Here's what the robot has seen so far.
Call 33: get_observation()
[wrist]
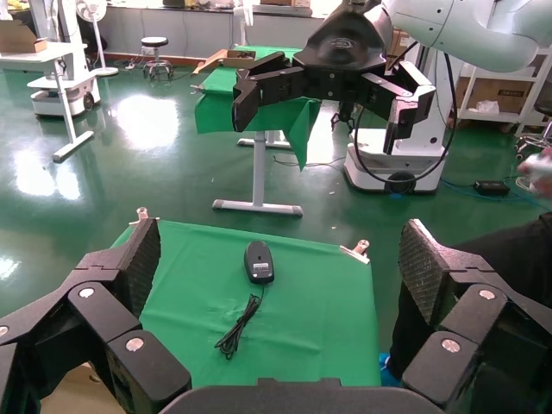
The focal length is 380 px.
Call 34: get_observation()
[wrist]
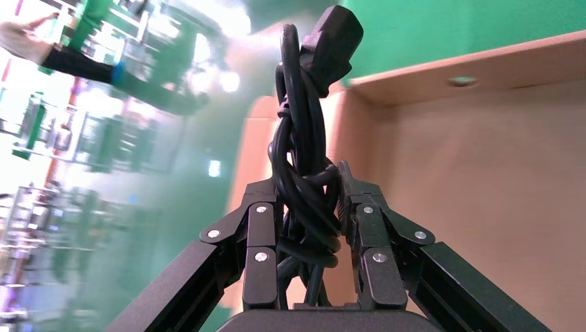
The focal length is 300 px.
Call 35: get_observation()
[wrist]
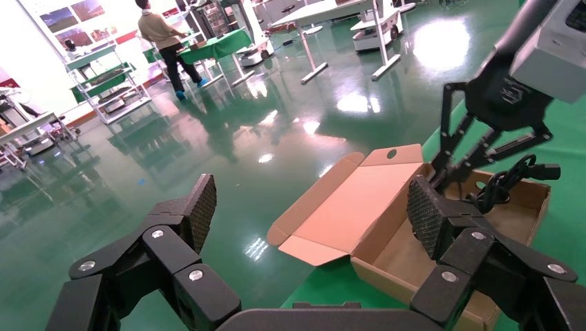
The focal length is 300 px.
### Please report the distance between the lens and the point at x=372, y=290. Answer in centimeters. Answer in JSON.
{"result_cm": 47.4}

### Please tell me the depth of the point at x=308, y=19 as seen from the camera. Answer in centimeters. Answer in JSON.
{"result_cm": 393.2}

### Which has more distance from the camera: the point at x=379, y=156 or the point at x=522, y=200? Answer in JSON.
{"result": "point at x=379, y=156"}

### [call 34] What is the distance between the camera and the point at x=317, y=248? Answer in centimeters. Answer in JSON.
{"result_cm": 14.5}

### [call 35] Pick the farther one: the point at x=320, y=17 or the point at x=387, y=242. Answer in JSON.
{"result": "point at x=320, y=17"}

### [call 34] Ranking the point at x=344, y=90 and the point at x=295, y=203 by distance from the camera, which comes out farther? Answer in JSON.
{"result": "point at x=344, y=90"}

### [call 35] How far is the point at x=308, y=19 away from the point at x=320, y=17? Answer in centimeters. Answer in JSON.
{"result_cm": 19.0}

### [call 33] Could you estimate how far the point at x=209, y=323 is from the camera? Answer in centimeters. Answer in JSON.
{"result_cm": 81.3}

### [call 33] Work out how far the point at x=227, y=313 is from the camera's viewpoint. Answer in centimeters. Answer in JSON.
{"result_cm": 83.8}

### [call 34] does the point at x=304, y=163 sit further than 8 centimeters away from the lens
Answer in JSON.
{"result": true}

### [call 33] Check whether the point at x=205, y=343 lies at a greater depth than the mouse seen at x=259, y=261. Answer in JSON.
{"result": false}

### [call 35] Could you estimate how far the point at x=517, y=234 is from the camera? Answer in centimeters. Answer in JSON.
{"result_cm": 46.3}

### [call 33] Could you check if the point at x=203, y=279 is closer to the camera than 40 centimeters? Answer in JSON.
{"result": false}

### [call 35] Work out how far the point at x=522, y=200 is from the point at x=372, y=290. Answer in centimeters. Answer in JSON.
{"result_cm": 28.6}

